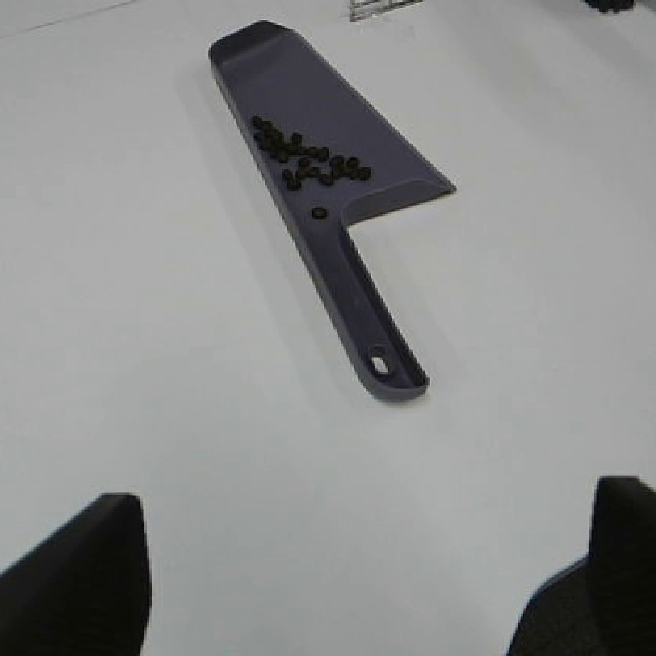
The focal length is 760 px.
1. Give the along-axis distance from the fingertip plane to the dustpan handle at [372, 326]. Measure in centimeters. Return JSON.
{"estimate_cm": 28.0}
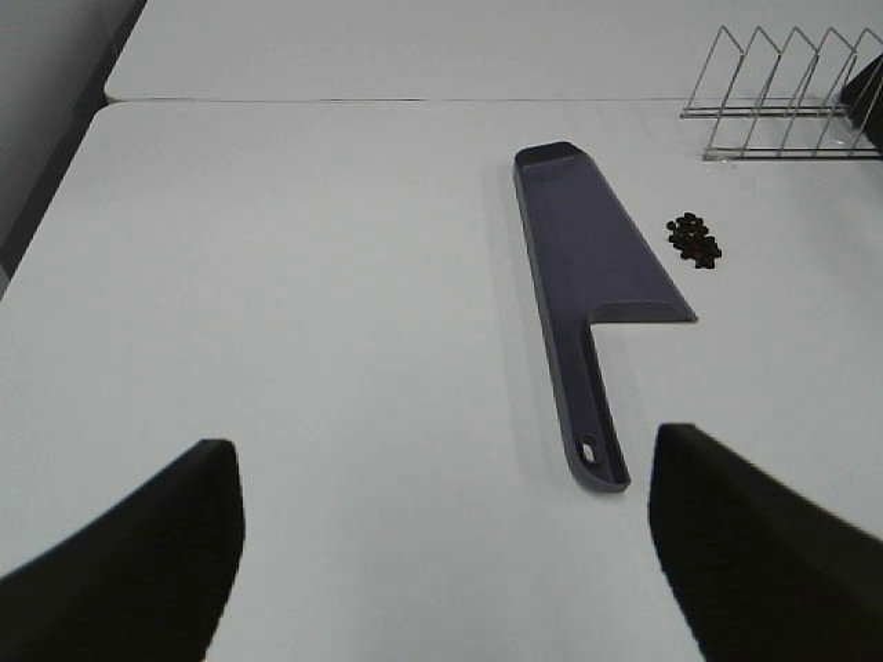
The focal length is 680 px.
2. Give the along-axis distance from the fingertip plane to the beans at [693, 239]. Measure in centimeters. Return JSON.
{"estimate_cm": 37.8}
